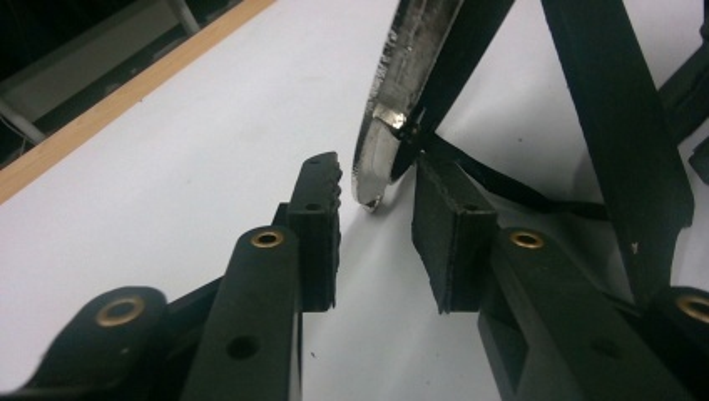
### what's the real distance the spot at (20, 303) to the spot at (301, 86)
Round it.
Around 0.21 m.

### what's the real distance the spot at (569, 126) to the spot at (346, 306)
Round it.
Around 0.15 m.

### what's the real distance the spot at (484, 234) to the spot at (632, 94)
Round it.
Around 0.07 m.

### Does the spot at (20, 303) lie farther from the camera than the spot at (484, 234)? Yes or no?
Yes.

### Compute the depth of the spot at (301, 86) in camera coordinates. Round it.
Around 0.27 m.

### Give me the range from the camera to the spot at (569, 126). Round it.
Around 0.19 m.

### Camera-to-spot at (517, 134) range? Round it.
Around 0.20 m.

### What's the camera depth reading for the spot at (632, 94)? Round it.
Around 0.11 m.

